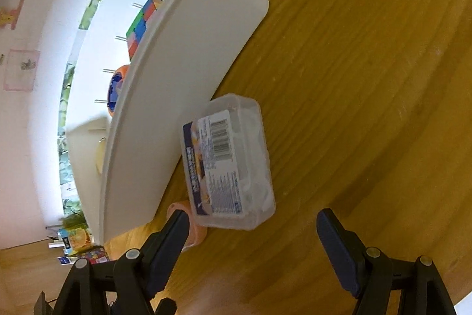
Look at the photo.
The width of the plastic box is 6 cm.
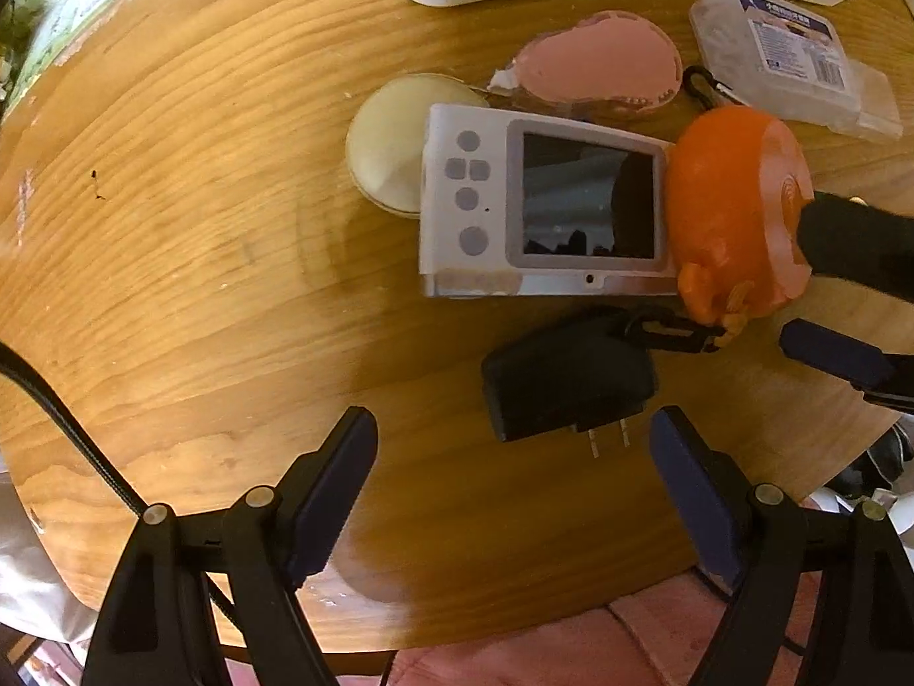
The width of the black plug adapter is 4 cm.
